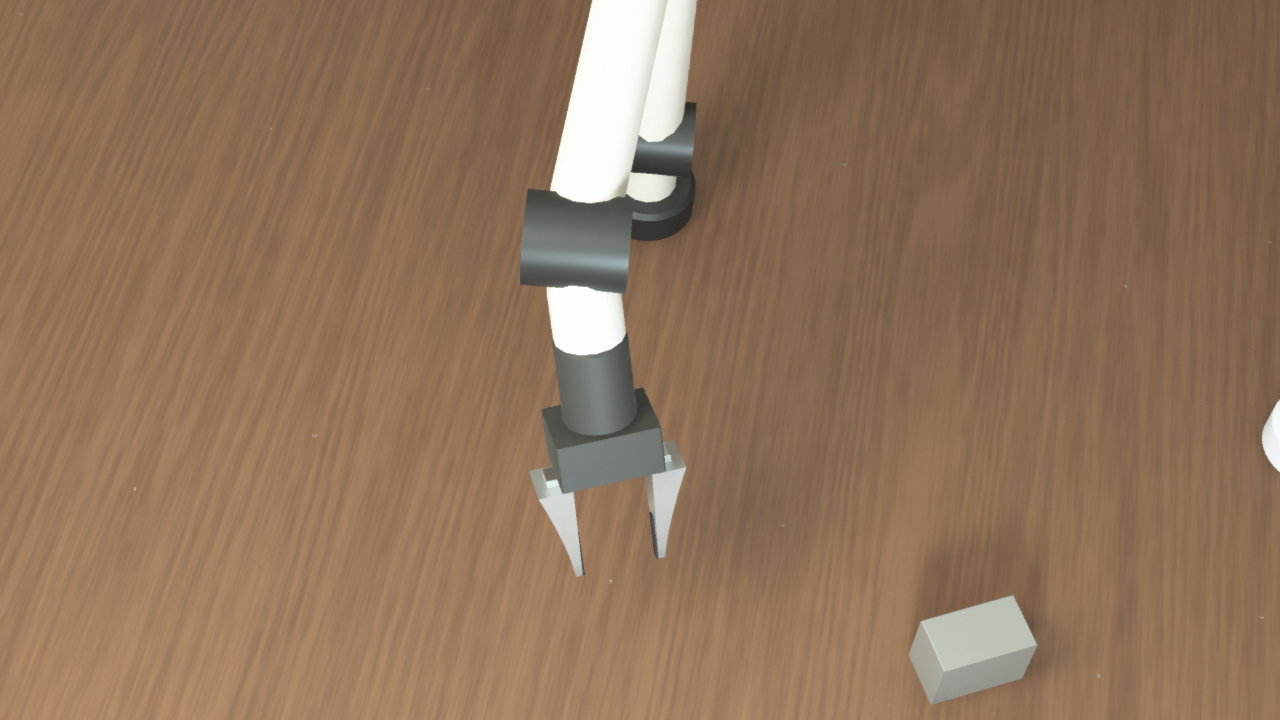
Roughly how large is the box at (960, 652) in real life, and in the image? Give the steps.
True size ≈ 8.9 cm
Endpoints: (914, 666), (1031, 632)
Apparent size = √((1031 − 914)² + (666 − 632)²) = 122 px
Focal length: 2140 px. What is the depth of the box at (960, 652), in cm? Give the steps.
Distance = focal length × true size ÷ apparent size = 2140 × 8.9 ÷ 122 = 156.1 cm
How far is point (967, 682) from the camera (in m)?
1.564
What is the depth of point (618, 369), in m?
1.389
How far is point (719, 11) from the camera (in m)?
1.963
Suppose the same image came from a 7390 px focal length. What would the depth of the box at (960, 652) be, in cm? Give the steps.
Distance = focal length × true size ÷ apparent size = 7390 × 8.9 ÷ 122 = 539.1 cm
